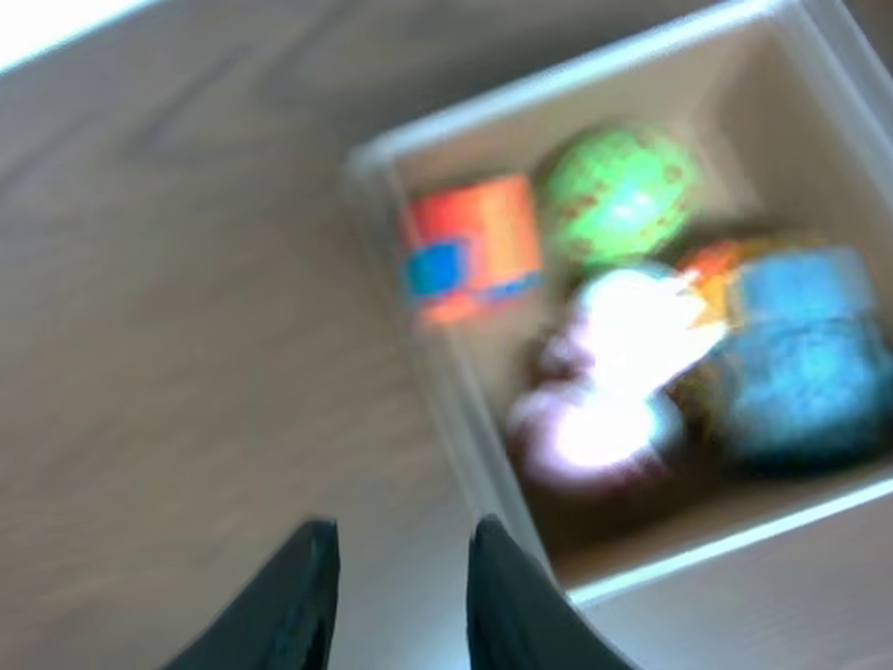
> Tell me how much farther the gripper must advance to line up with the pink toy @ 609,373.
16.7 centimetres
> Before approaching the green ball @ 622,192, how far must I move horizontally and vertically to be lined up?
10.3 centimetres to the right / 1.2 centimetres up
> Would the tool's pointing direction hit within 2 centimetres of the orange block @ 471,242?
no
> Which is closer, the blue toy @ 799,354 or the container @ 666,548, to the gripper fingertips?
the container
